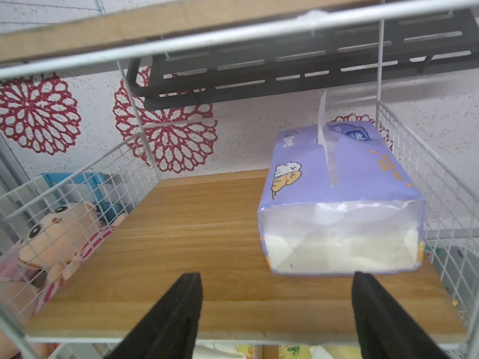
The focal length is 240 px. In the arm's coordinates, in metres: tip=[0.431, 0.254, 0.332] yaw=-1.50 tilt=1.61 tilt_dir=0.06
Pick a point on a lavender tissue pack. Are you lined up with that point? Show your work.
Lavender tissue pack: pixel (340, 212)
Going straight down, the gripper lands: below the image
Gap right in the image ≈ 0.037 m
Gap up in the image ≈ 0.054 m
Image right, in the arm's axes = (cos(yaw), sin(yaw)) = (cos(-1.50), sin(-1.50)) = (0.071, -0.997)
Image up, in the arm's axes = (-sin(yaw), cos(yaw)) = (0.997, 0.071)
Move = gap right × image right + gap up × image up = 0.037 × (0.071, -0.997) + 0.054 × (0.997, 0.071) = (0.056, -0.033) m
Goal = tip + move = (0.431, 0.254) + (0.056, -0.033) = (0.487, 0.221) m
Length of the move = √(0.056² + (-0.033)²) = 0.065 m
Lined up (within 0.02 m)? 0.065 ≥ 0.02, so no
